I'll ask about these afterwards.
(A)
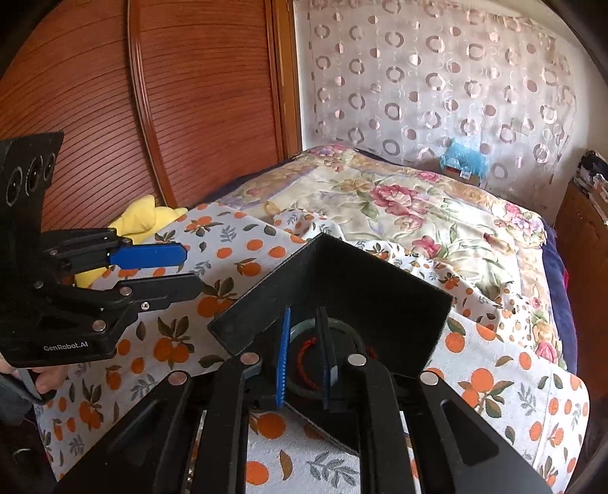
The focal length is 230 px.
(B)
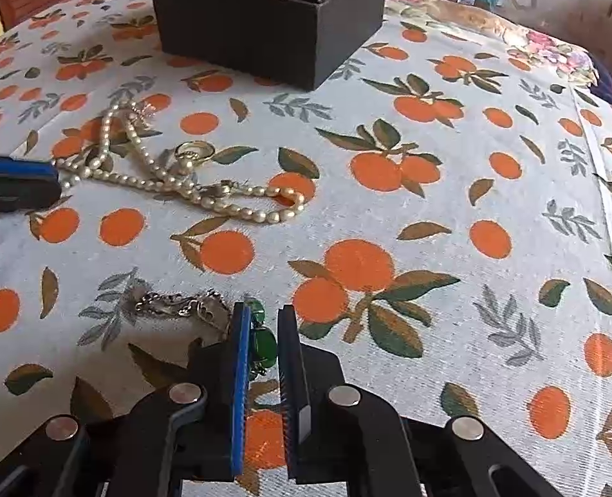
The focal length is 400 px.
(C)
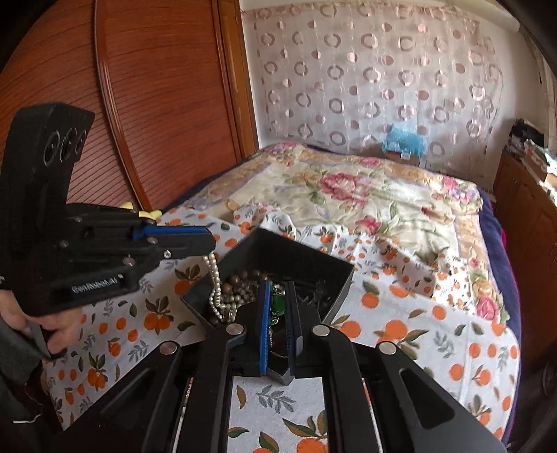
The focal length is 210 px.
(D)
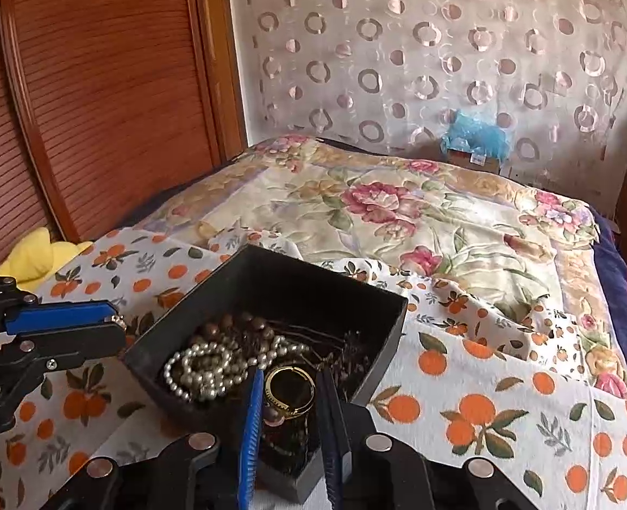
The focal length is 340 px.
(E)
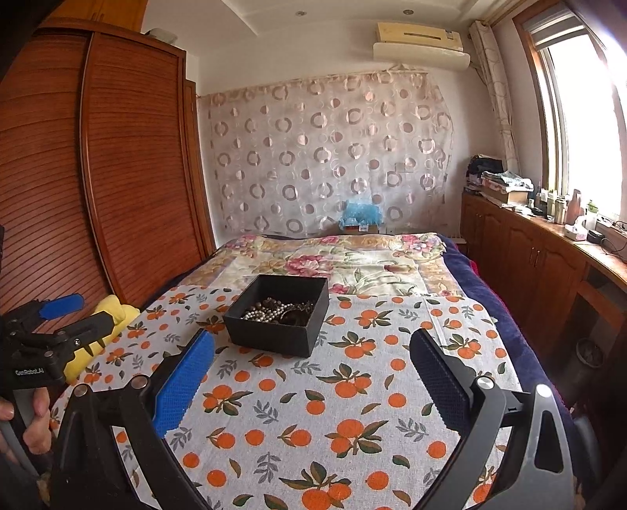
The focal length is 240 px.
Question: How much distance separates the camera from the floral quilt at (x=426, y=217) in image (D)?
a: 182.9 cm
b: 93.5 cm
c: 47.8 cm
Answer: b

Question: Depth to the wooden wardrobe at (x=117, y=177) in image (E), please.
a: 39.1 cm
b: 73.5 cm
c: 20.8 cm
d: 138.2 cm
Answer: b

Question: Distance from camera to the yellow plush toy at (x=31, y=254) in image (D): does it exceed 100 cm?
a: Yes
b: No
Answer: b

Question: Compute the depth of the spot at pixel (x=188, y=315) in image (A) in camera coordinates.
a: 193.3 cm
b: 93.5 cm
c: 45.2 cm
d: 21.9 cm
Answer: d

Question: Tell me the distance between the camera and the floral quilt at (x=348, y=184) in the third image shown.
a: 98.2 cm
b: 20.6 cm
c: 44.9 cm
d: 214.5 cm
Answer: a

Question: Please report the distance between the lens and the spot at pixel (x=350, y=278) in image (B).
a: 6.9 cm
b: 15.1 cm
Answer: b

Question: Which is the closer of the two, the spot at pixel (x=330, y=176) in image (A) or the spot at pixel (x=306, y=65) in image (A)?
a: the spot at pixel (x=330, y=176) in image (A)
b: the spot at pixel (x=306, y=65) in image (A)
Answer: a

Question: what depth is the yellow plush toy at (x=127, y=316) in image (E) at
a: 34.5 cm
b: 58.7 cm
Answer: b

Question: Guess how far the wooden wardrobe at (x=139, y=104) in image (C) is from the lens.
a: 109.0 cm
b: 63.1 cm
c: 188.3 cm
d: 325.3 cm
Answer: b

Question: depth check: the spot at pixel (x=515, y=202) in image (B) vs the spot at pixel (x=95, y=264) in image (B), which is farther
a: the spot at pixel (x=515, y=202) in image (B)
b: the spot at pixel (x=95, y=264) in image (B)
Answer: a

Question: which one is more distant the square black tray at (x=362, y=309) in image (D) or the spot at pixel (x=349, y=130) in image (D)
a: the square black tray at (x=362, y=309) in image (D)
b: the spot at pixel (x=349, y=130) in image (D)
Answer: b

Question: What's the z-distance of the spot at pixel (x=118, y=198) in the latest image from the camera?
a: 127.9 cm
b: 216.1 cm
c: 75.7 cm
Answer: c

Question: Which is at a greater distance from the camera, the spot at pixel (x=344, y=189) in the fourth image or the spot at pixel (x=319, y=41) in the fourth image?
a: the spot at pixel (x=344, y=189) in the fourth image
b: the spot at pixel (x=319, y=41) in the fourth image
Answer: b

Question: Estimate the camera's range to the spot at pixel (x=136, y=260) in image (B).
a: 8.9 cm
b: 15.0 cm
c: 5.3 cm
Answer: b

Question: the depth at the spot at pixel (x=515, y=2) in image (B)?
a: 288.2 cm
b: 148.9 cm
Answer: b

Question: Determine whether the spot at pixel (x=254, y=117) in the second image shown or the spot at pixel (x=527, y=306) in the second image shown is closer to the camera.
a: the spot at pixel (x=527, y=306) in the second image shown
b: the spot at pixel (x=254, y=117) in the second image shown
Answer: a

